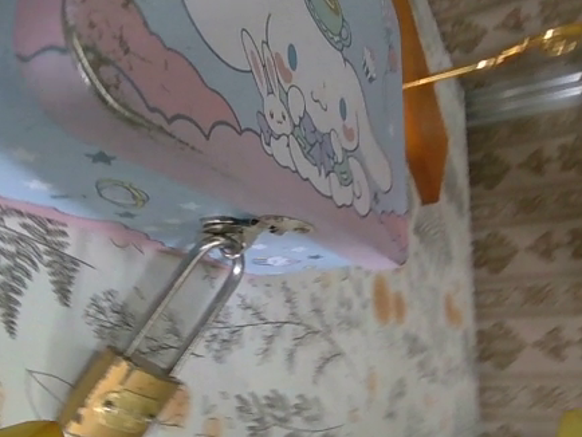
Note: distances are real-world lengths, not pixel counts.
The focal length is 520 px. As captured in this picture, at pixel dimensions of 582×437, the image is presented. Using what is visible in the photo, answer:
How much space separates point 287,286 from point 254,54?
164 millimetres

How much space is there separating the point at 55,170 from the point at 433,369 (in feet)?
1.474

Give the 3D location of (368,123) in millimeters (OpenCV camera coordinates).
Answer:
(30, -36, 201)

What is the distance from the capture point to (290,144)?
144mm

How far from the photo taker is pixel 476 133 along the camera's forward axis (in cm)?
88.0

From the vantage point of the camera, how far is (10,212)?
149 mm

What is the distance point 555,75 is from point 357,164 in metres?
0.753

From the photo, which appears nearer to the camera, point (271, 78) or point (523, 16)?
point (271, 78)

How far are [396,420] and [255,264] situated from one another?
0.774 feet

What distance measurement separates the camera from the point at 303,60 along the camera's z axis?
0.159 meters

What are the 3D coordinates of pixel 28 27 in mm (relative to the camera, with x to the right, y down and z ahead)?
(-43, -31, 88)

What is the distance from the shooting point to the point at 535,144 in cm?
81.7

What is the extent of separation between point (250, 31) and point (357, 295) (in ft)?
0.826

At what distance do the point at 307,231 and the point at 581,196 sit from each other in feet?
2.356

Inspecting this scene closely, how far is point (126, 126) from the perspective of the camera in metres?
0.094

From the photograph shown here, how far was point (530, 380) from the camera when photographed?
0.680 metres

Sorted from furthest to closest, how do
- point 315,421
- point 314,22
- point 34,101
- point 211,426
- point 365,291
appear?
point 365,291 → point 315,421 → point 211,426 → point 314,22 → point 34,101

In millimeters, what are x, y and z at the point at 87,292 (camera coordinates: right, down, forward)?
(-65, 24, 168)

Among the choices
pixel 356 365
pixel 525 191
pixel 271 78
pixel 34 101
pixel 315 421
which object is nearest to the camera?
pixel 34 101

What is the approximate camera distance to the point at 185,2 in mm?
112

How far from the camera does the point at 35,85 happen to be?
90 millimetres

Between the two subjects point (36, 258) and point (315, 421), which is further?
point (315, 421)

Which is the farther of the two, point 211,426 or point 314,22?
point 211,426
